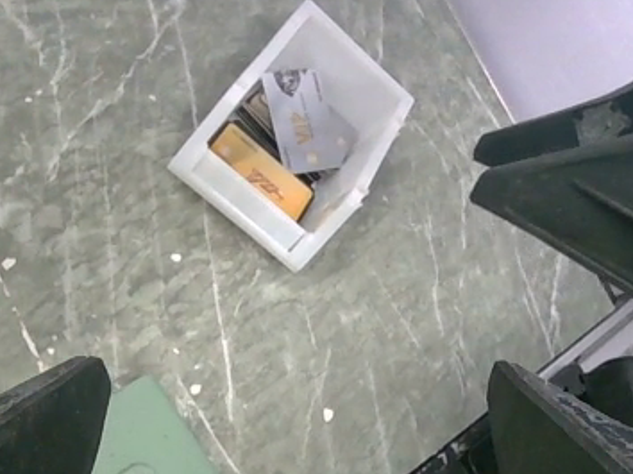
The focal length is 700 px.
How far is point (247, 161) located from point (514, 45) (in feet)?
1.515

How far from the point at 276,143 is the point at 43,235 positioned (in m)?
0.203

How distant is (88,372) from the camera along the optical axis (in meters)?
0.148

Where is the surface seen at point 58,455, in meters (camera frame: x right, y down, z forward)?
(-0.049, 0.042, 0.131)

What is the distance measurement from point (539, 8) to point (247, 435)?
61.4cm

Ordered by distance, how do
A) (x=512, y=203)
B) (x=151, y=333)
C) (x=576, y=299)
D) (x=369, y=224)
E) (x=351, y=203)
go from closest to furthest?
(x=512, y=203) < (x=151, y=333) < (x=351, y=203) < (x=369, y=224) < (x=576, y=299)

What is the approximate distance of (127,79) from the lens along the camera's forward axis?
1.764 ft

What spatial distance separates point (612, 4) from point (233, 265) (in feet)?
1.725

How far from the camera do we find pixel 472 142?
756 millimetres

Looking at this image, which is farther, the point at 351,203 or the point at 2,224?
the point at 351,203

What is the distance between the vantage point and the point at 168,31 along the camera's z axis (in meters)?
0.580

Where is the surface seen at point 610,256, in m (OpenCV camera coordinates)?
(0.107, 0.007, 0.253)

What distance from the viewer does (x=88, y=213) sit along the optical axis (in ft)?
1.556

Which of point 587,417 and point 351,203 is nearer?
point 587,417

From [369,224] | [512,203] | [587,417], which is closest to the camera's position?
[587,417]

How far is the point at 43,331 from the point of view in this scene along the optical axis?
0.425m

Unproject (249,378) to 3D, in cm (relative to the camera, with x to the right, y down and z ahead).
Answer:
(-4.7, 10.0, 49.1)

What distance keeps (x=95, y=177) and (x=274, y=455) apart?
228mm

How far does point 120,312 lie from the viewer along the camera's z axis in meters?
0.458

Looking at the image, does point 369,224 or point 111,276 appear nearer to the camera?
point 111,276

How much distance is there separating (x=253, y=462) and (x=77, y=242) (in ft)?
0.614

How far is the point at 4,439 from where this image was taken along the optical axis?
0.359ft

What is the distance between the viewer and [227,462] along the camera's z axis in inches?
17.94
